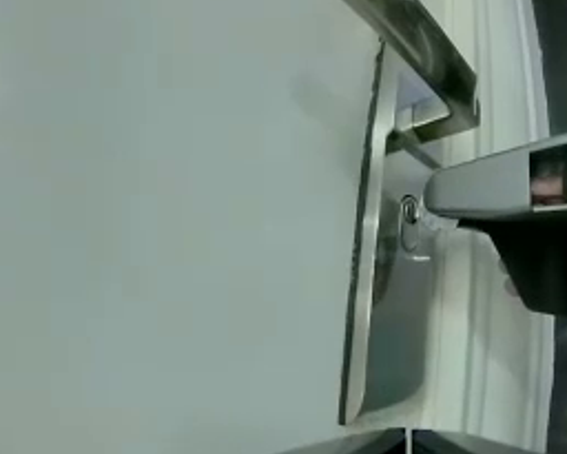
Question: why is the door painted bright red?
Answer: it isn't red, it's a pale whitish grey.

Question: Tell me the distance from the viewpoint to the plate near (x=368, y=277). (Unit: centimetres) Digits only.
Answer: 18.2

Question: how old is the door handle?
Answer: i can't tell how old the handle is from a photo.

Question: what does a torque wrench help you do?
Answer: it helps you tighten a bolt or nut to a set amount of torque.

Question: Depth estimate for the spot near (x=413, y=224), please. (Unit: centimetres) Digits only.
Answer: 20.5

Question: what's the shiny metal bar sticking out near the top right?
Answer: it's a lever-style door handle.

